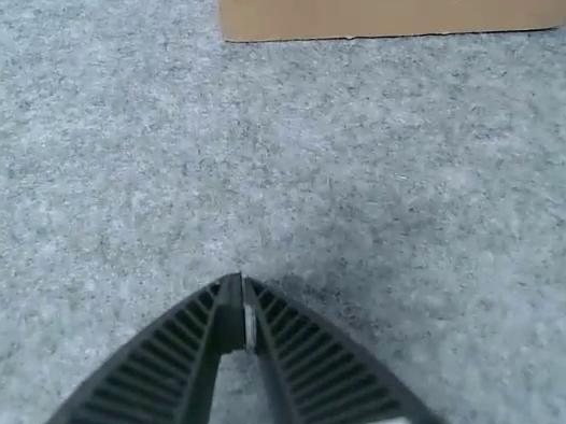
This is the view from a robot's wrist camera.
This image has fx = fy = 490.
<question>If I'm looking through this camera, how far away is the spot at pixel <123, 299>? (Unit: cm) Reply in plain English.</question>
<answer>The spot at pixel <123, 299> sits about 14.5 centimeters away.</answer>
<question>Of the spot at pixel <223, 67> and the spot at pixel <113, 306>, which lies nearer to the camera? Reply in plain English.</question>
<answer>That would be the spot at pixel <113, 306>.</answer>
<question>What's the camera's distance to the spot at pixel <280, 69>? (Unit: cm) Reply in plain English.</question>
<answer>I'd estimate 18.1 centimeters.</answer>
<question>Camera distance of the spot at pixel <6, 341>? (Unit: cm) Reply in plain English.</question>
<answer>That's 13.6 centimeters.</answer>
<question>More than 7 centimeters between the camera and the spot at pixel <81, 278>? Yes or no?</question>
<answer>yes</answer>
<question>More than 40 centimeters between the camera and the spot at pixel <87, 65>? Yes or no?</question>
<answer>no</answer>
